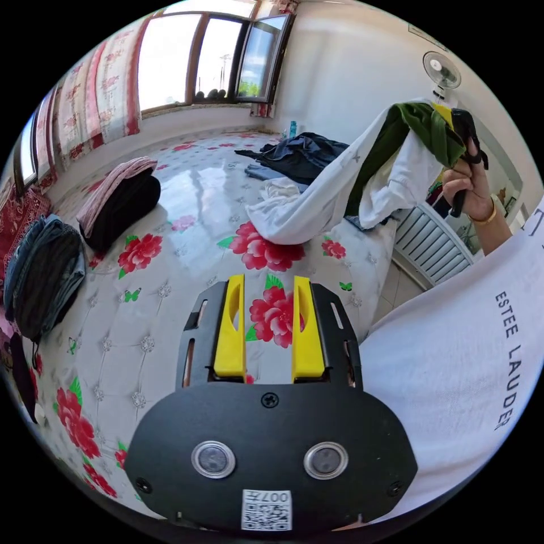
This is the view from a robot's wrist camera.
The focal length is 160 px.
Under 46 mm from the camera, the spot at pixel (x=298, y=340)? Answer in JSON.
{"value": false}
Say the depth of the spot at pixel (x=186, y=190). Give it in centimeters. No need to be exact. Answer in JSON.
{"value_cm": 57}
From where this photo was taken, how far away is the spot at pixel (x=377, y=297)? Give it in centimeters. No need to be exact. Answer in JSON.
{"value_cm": 42}
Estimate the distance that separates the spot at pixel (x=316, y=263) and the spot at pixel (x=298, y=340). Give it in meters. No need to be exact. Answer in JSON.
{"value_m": 0.38}
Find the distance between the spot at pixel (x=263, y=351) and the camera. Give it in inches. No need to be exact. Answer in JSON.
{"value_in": 11}
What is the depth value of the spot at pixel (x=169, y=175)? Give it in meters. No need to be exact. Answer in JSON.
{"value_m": 0.65}
